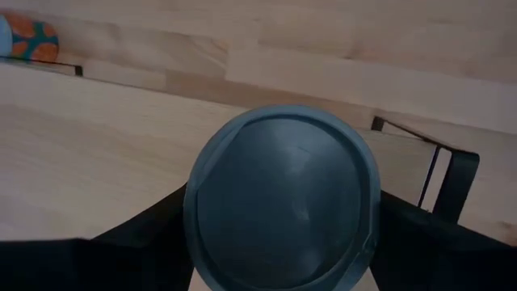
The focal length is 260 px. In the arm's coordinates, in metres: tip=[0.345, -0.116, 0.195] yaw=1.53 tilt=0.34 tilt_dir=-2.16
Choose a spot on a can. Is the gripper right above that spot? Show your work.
Can: at (282, 198)
Where the gripper would land: (284, 193)
Gap right in the image: about 0.003 m
Gap up in the image: about 0.005 m
Image right, in the arm's axes = (cos(yaw), sin(yaw)) = (cos(1.53), sin(1.53)) = (0.041, 0.999)
Image up, in the arm's axes = (-sin(yaw), cos(yaw)) = (-0.999, 0.041)
Move = gap right * image right + gap up * image up = 0.003 * (0.041, 0.999) + 0.005 * (-0.999, 0.041) = (-0.005, 0.003) m
Goal = tip + move = (0.345, -0.116) + (-0.005, 0.003) = (0.340, -0.113) m
Distance to move = sqrt((-0.005)^2 + 0.003^2) = 0.006 m
Lined up (within 0.02 m)? 0.006 < 0.02, so yes
